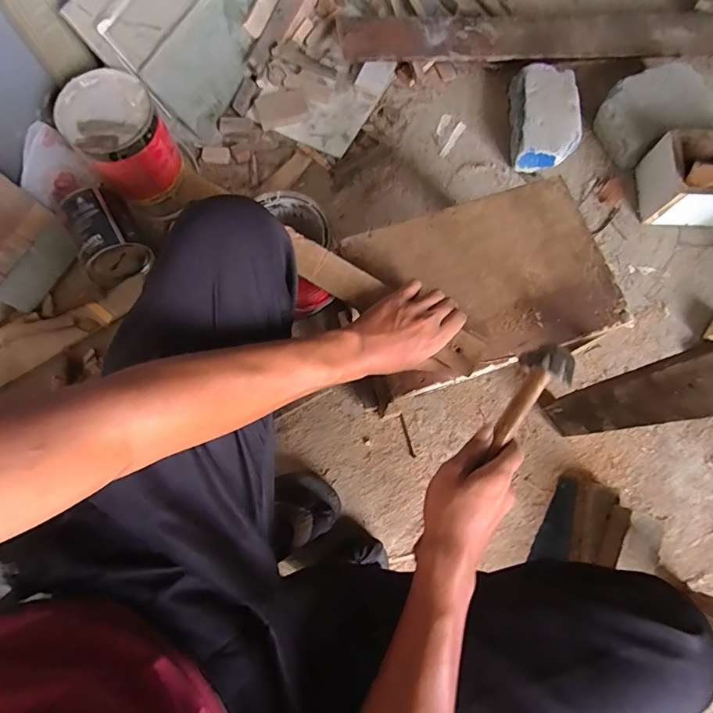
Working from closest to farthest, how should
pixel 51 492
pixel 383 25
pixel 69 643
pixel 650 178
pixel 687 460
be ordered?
pixel 51 492, pixel 69 643, pixel 687 460, pixel 650 178, pixel 383 25

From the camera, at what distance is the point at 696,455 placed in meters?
0.725

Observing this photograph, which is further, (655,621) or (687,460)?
(687,460)

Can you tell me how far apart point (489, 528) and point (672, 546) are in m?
0.492

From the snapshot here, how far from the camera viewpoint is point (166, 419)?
30.5cm

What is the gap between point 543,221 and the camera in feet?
1.951

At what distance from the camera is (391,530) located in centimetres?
70.2

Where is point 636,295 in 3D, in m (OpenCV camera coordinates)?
(0.503, -0.110, 0.804)

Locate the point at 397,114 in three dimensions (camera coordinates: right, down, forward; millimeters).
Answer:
(83, -486, 901)

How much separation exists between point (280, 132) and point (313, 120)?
0.070 m

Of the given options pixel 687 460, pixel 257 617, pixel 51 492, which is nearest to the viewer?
pixel 51 492

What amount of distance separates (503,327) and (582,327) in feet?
0.318

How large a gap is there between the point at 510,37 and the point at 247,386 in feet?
3.094

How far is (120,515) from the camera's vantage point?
37.3 cm

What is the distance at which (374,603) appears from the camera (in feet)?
1.422

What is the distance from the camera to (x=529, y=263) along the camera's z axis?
581 mm

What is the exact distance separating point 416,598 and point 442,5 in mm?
1128

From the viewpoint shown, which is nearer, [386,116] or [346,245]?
[346,245]

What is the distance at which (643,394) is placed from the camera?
0.486 m

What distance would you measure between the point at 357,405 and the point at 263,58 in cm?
70.2

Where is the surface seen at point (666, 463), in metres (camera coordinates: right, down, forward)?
(0.499, 0.172, 0.722)

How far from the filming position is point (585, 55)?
2.975 ft

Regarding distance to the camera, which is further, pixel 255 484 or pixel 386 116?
pixel 386 116
